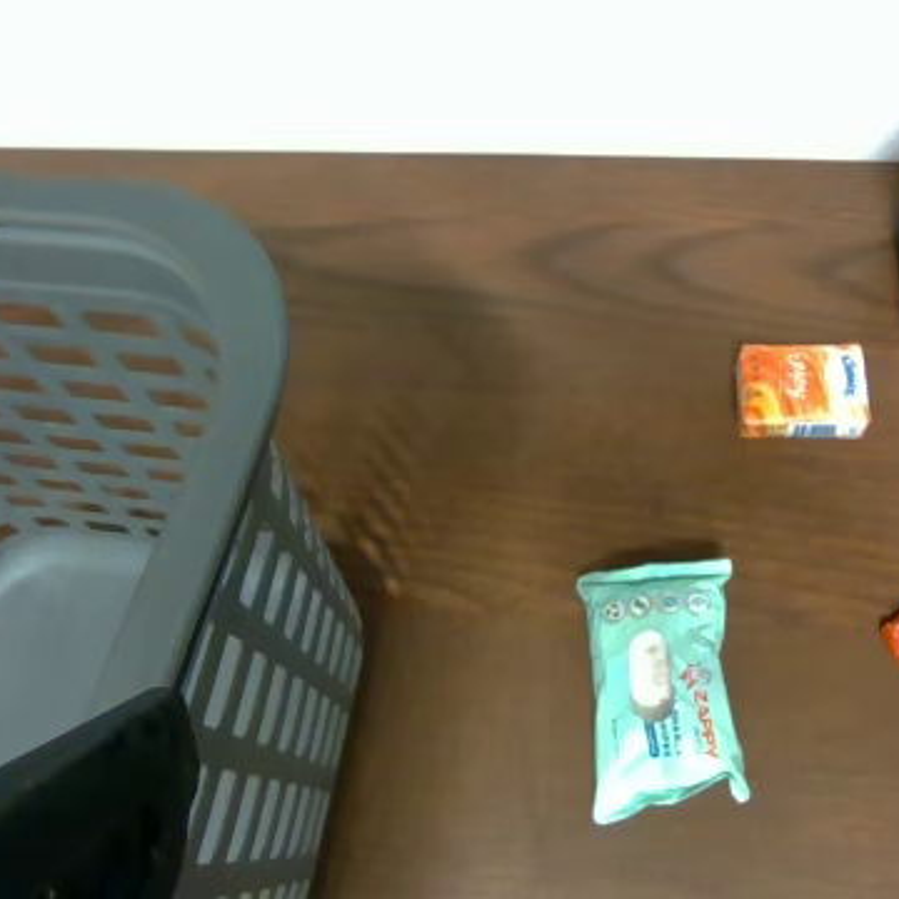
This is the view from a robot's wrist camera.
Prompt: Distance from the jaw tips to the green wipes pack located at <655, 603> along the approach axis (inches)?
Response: The green wipes pack located at <655, 603>: 10.9 in.

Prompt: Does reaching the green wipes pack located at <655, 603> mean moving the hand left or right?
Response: Looks like right.

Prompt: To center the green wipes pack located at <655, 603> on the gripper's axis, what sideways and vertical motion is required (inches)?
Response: It's 1.7 in to the right and 7.4 in down.

